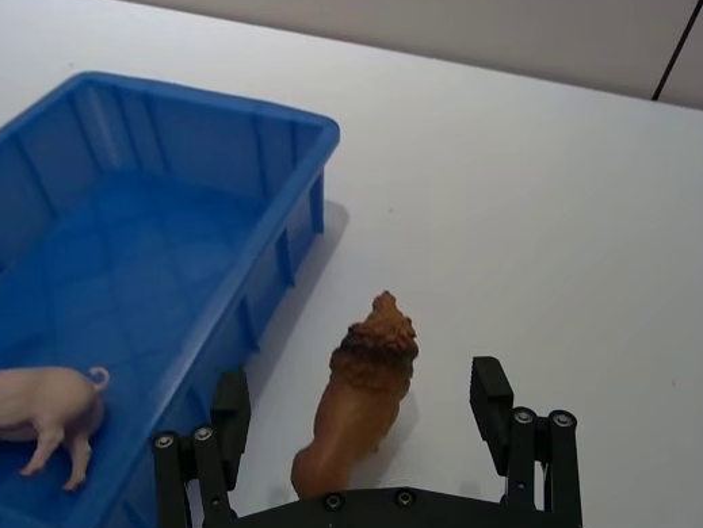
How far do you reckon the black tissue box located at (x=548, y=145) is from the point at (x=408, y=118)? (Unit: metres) not in frame
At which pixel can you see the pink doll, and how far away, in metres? (x=7, y=409), 0.220 meters
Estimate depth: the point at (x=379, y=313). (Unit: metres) 0.221 meters
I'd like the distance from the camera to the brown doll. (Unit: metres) 0.206 meters
